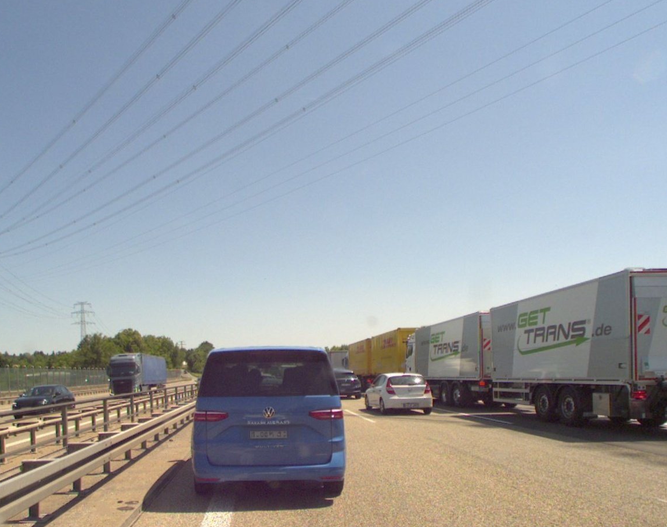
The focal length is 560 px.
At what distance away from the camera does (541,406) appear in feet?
55.5

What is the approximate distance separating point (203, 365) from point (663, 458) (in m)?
8.01

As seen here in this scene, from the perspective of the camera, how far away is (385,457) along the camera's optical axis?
970 centimetres

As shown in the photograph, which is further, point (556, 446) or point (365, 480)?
point (556, 446)

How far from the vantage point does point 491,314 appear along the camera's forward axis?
2024 centimetres

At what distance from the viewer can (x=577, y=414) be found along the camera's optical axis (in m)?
15.0

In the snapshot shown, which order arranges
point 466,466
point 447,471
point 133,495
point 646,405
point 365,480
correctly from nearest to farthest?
point 133,495, point 365,480, point 447,471, point 466,466, point 646,405

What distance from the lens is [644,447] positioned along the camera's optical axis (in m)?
11.1

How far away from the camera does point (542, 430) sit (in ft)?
46.7

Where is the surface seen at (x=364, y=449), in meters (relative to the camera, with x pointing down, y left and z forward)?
(3.60, -0.60, 10.82)

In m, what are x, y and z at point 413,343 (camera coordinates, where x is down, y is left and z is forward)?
(4.19, -4.05, 30.02)

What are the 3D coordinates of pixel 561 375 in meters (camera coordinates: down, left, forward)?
(3.03, -5.99, 15.79)

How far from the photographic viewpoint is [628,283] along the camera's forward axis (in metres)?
13.5

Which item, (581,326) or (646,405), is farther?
(581,326)

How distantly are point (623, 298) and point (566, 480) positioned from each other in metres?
9.07

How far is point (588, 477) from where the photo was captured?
807 cm

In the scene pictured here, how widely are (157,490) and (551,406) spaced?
12.8m

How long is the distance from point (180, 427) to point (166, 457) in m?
5.31

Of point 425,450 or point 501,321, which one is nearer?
point 425,450

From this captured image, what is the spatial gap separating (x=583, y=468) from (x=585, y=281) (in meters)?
7.02

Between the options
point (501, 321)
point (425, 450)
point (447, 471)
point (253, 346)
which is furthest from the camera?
point (501, 321)

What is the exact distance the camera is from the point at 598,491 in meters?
7.03

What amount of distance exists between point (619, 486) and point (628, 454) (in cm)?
334
